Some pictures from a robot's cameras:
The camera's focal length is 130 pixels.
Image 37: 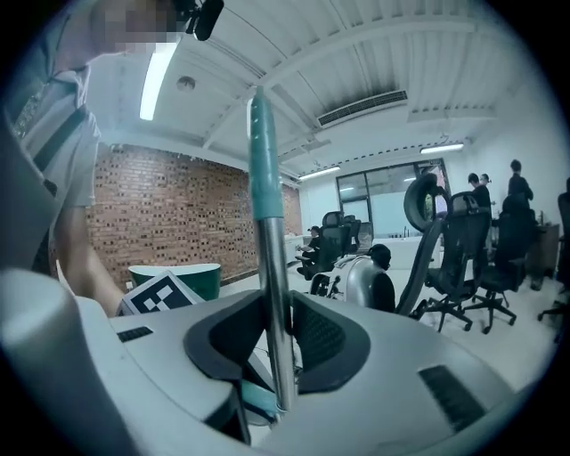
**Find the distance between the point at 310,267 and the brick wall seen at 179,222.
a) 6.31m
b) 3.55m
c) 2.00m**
c) 2.00m

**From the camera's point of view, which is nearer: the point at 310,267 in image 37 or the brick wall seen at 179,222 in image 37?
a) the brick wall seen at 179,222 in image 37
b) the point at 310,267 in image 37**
b) the point at 310,267 in image 37

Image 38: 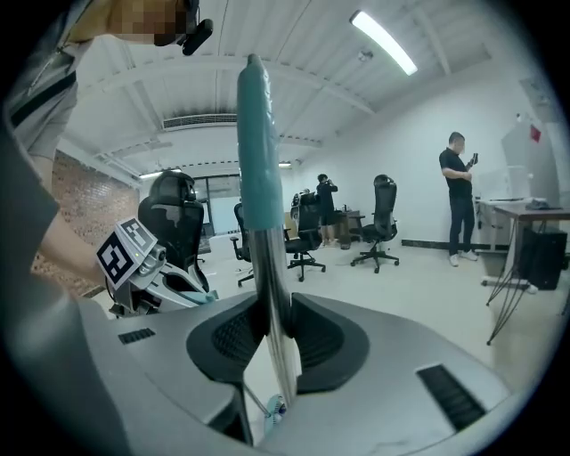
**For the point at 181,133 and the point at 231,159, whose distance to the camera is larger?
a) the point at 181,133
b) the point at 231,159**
b) the point at 231,159

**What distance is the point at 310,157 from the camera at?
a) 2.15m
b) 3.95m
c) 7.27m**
b) 3.95m

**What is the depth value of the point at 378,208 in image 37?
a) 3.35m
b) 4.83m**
a) 3.35m

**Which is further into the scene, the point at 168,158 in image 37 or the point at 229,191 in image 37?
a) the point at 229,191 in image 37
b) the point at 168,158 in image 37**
a) the point at 229,191 in image 37

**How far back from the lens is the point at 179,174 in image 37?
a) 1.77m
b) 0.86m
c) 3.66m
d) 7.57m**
a) 1.77m

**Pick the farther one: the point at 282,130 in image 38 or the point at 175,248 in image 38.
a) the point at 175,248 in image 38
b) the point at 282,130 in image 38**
b) the point at 282,130 in image 38

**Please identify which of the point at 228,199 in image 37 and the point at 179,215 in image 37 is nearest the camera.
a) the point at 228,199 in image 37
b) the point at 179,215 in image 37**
b) the point at 179,215 in image 37

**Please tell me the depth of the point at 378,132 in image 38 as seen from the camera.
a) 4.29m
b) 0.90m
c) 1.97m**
c) 1.97m

